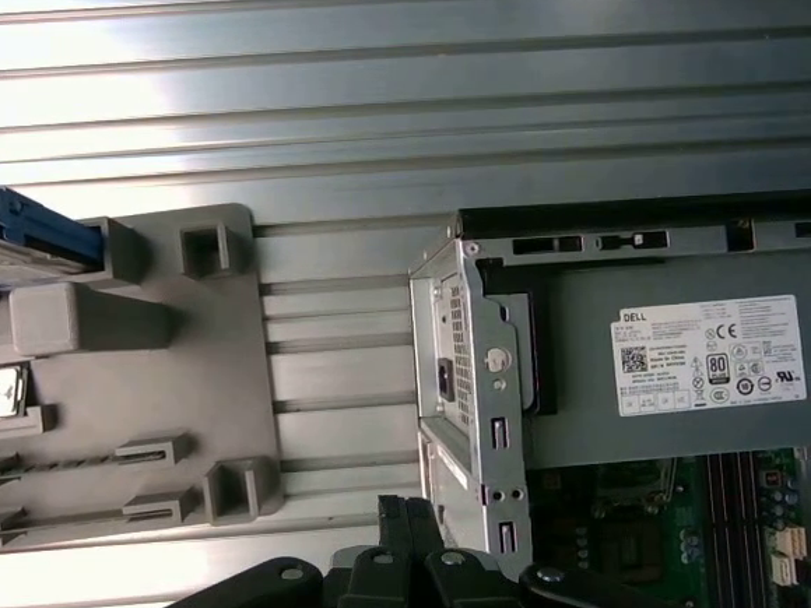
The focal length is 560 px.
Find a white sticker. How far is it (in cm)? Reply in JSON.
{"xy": [725, 352], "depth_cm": 22.0}
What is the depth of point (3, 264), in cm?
28.1
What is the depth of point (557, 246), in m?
0.210
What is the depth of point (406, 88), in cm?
38.1
